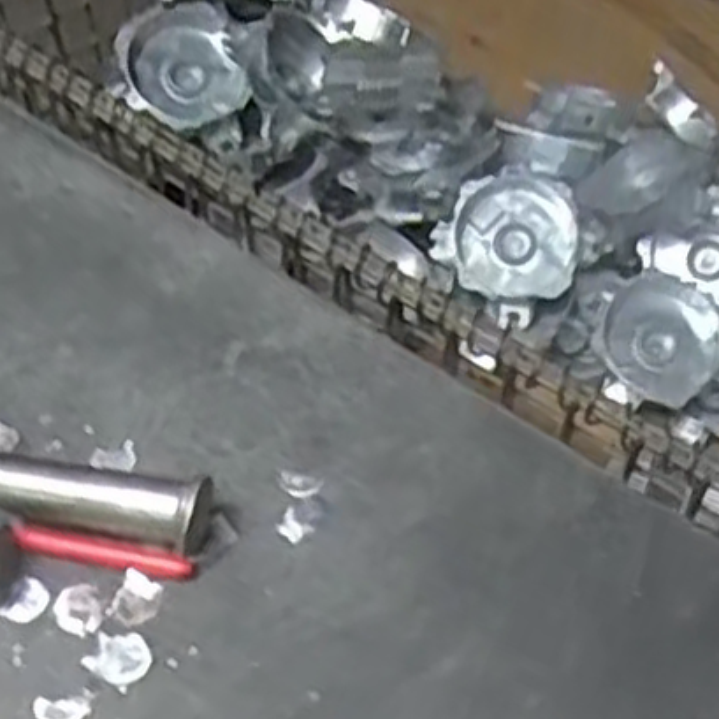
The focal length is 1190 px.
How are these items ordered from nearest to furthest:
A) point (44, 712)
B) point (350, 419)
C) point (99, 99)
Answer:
point (44, 712), point (350, 419), point (99, 99)

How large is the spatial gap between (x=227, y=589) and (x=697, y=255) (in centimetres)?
95.8

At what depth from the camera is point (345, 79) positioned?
4.099 ft

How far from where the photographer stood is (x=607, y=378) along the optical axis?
1146mm

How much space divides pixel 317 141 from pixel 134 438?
896 mm

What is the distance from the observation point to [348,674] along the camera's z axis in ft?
1.175

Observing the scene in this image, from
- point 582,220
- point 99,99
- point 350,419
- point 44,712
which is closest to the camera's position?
point 44,712

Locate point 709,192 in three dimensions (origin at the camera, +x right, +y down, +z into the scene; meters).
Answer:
(0.364, -0.174, 1.220)

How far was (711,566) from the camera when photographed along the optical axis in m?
0.375

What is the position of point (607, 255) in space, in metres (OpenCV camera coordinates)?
(0.258, -0.108, 1.228)

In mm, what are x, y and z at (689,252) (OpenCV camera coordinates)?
(351, -114, 1244)

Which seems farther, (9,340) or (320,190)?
(320,190)

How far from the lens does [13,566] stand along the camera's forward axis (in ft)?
1.258

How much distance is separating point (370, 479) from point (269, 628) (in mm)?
63

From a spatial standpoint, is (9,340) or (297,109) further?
(297,109)

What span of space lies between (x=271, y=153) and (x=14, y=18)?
0.291 meters

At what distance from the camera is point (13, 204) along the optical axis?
49.1cm

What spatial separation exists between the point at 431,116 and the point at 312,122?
0.126m

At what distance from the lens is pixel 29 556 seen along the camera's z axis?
38.5 centimetres

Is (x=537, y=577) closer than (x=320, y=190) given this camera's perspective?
Yes

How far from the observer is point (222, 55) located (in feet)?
4.220

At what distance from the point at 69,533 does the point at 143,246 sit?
13.6cm

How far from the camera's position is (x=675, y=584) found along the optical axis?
371 millimetres
